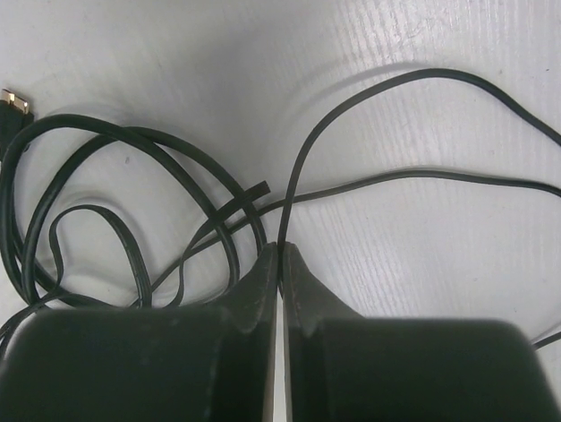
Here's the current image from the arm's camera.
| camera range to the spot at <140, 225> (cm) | 18 |
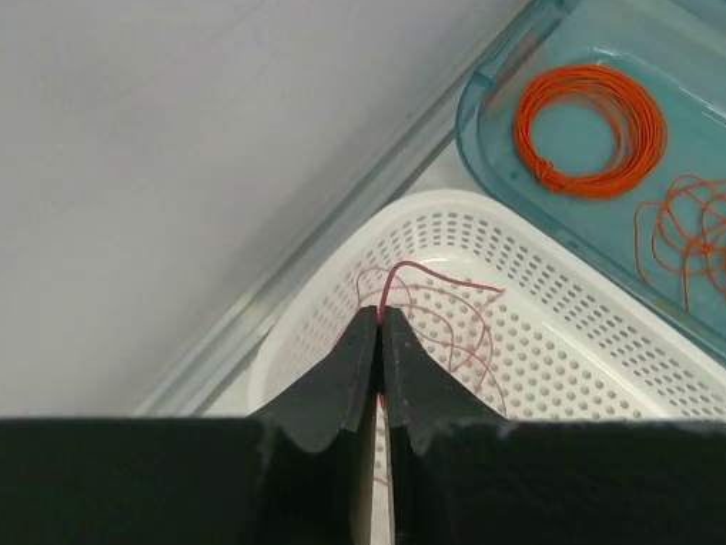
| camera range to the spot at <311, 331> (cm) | 42 |
